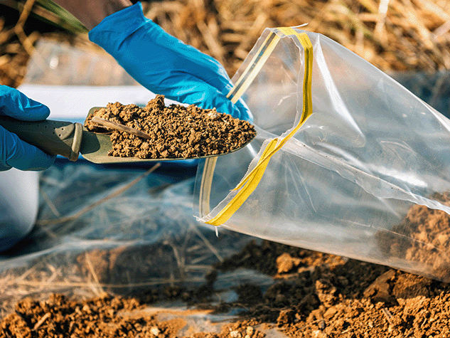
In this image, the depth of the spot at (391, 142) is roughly 49 cm.
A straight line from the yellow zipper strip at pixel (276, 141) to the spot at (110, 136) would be 15 cm long.
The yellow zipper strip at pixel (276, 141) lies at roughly 47 cm from the camera.
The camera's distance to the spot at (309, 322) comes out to 51 cm.
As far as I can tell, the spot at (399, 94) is 50 cm from the camera.
